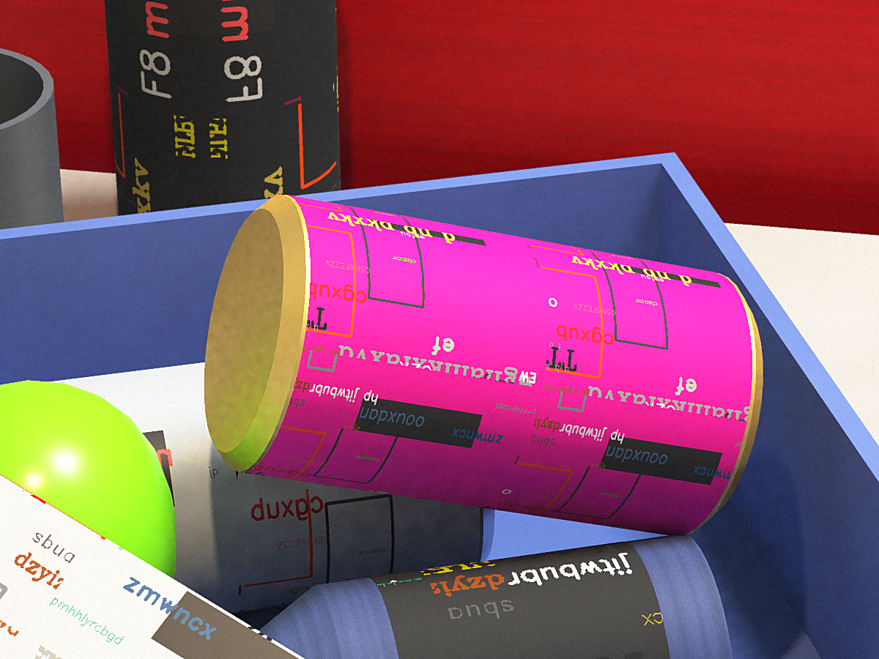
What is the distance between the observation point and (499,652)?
700 millimetres

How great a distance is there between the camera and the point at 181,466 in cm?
76.1

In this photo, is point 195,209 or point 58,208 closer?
point 195,209

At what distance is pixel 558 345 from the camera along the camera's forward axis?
0.702 m

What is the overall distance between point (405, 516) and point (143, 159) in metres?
0.213

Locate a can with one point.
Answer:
[480, 369]

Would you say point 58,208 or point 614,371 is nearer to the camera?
point 614,371

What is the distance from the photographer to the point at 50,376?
858mm

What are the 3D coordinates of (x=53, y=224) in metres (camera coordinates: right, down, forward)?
(-0.107, -0.029, 0.841)

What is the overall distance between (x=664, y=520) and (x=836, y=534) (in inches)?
2.10

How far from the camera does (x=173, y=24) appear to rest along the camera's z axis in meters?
0.912

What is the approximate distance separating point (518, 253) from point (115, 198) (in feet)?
1.087

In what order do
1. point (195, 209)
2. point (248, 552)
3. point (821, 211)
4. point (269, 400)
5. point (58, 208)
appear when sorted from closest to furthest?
1. point (269, 400)
2. point (248, 552)
3. point (195, 209)
4. point (58, 208)
5. point (821, 211)

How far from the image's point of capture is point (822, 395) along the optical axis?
758mm

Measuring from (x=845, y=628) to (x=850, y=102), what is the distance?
0.290 metres

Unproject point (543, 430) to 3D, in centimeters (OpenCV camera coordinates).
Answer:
(2.4, 2.4, 70.3)

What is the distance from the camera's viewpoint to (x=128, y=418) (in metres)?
0.715

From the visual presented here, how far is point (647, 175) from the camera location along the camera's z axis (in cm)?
87.3
